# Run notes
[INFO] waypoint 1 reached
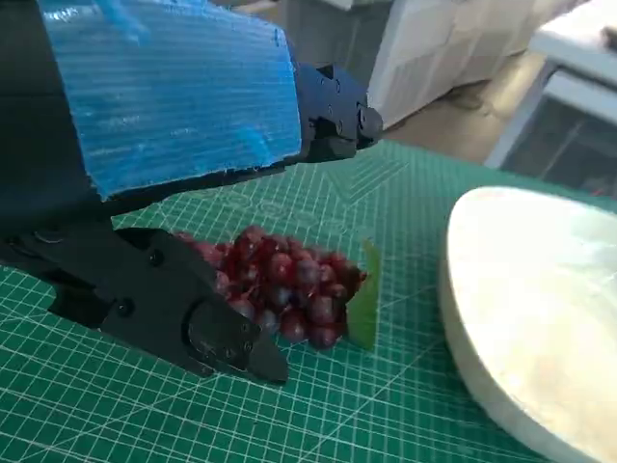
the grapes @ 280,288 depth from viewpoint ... 23.1 cm
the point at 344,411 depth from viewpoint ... 22.0 cm
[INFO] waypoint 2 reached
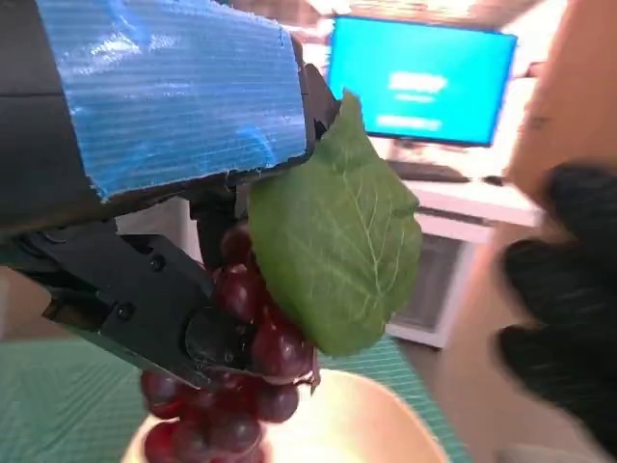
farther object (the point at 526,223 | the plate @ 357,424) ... The point at 526,223
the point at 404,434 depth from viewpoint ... 30.8 cm
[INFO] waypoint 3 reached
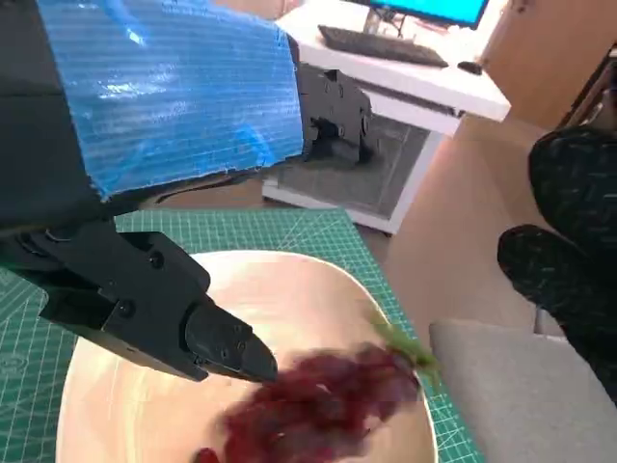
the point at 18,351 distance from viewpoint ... 28.0 cm
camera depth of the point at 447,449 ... 29.3 cm
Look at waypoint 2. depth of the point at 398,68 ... 103.0 cm
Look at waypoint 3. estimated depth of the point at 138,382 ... 27.4 cm
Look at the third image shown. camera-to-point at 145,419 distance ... 26.0 cm
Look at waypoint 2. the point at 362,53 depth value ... 102.9 cm
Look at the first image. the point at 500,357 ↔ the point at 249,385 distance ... 17.7 cm
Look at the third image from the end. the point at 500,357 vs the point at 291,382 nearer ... The point at 291,382
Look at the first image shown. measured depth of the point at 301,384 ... 22.6 cm
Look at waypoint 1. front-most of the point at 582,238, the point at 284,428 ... The point at 284,428
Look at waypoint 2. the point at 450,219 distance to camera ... 114.7 cm
